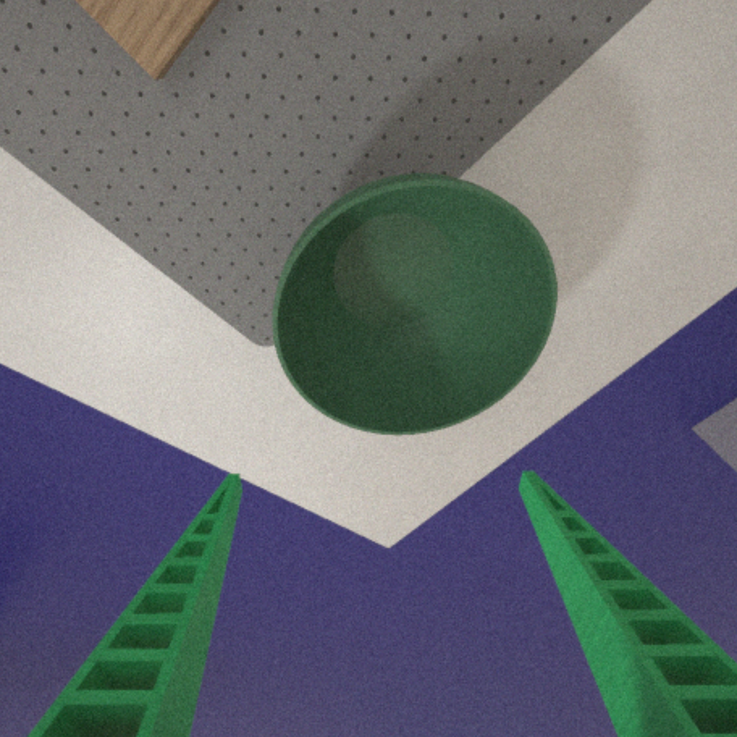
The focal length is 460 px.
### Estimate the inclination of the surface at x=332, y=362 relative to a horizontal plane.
66°.

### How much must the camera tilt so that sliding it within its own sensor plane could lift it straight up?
56°.

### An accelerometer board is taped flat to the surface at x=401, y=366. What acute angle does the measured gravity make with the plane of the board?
31°.

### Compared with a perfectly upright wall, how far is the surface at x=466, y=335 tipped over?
31°.

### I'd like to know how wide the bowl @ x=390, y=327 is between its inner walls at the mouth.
13.7 cm.

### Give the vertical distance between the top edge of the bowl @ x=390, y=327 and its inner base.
7.2 cm.

